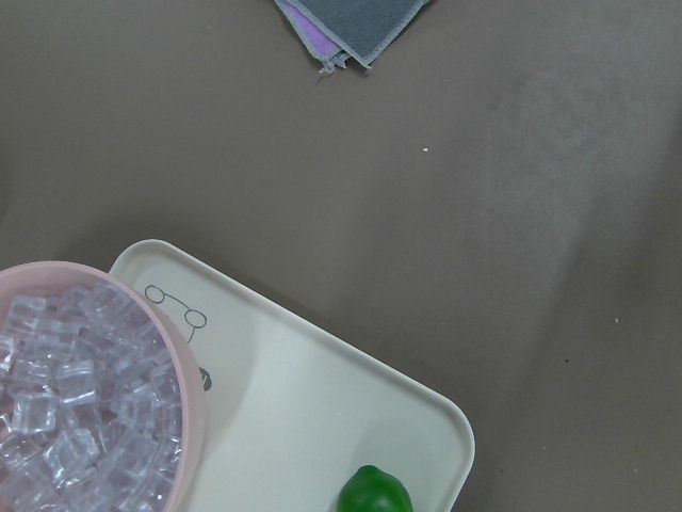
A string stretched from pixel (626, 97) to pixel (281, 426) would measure 35 centimeters.
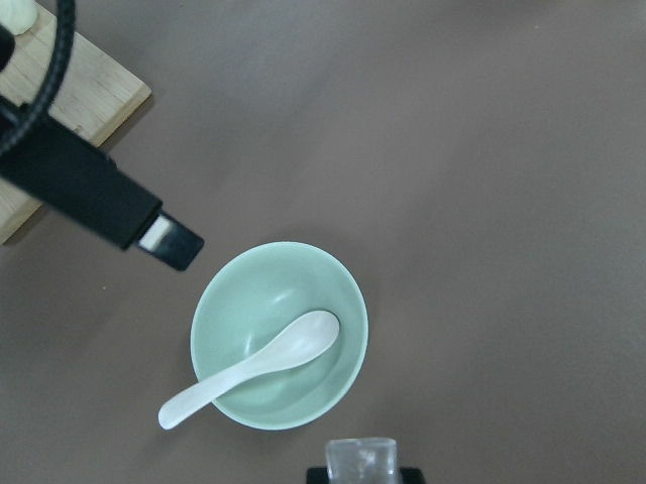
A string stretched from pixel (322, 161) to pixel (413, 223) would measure 11 centimeters.
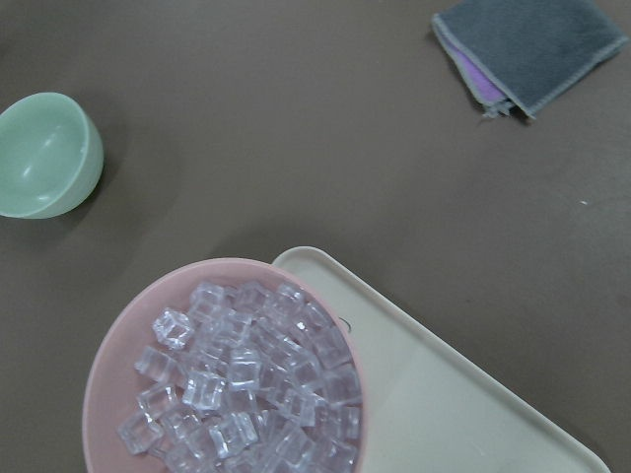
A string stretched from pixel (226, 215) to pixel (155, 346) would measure 14 centimeters.
